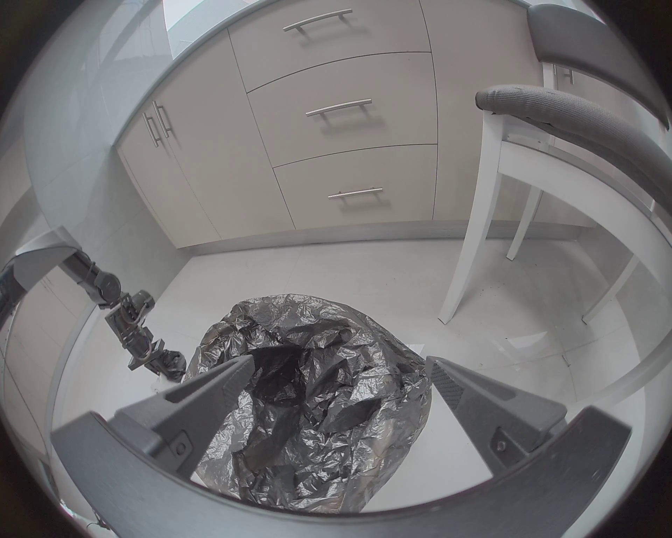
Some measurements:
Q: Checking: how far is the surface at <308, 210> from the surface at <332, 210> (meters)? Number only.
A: 0.078
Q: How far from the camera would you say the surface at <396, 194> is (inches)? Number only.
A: 18.7
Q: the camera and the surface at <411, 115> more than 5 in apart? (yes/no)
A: Yes
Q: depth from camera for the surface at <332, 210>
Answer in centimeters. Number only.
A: 54.9
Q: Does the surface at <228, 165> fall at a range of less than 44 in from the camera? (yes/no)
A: Yes
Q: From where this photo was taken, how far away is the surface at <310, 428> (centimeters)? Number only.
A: 22.1
